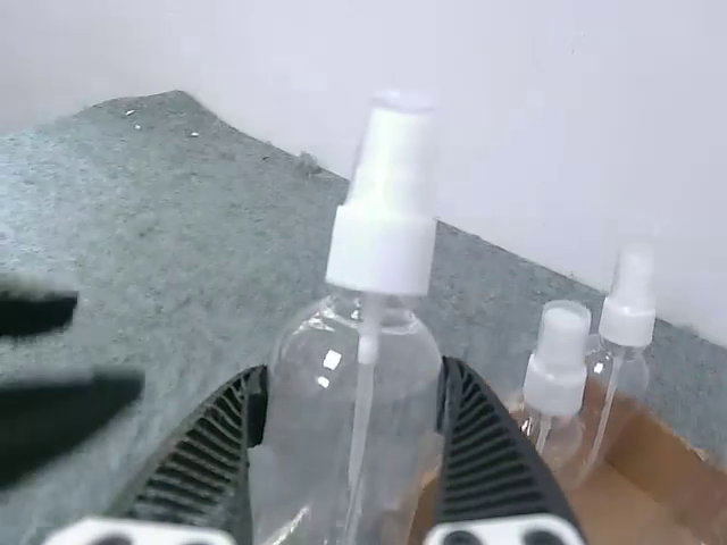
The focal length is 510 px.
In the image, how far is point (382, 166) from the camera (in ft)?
0.36

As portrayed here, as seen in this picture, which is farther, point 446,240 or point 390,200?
point 446,240

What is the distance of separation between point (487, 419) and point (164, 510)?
0.06 metres

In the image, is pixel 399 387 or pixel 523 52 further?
pixel 523 52

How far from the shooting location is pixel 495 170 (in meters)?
0.58

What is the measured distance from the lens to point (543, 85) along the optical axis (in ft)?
1.66

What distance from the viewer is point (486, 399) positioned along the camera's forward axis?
0.358 feet

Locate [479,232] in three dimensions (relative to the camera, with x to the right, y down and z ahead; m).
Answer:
(0.130, -0.050, 0.622)

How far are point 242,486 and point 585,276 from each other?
0.55m

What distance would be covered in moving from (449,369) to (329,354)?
0.096 ft

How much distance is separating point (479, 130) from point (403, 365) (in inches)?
19.59

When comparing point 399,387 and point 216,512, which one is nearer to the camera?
point 216,512

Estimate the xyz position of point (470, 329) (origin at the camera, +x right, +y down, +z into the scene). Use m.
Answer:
(0.090, 0.052, 0.473)

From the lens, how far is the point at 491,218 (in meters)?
0.61

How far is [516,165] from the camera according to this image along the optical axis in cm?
56.4

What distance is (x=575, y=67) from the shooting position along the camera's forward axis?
1.574 ft

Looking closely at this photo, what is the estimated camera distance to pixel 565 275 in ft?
1.90
